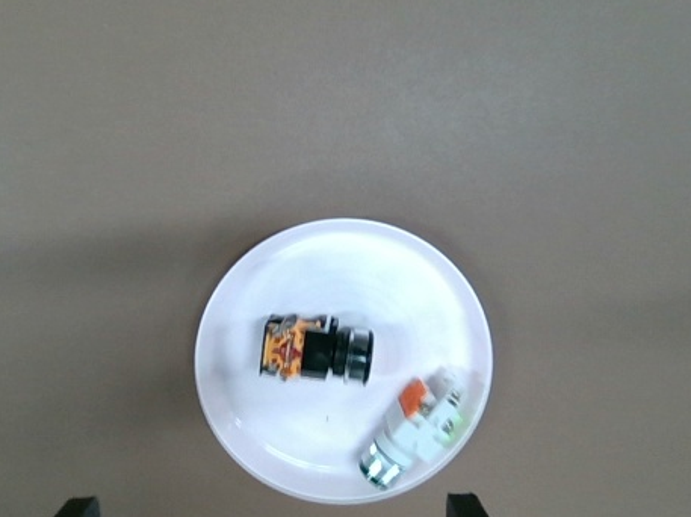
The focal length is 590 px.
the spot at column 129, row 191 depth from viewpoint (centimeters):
36
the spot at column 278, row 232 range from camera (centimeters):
37
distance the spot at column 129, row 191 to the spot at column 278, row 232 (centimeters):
10
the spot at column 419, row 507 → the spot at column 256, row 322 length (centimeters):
17
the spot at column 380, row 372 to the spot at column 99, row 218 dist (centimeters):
20
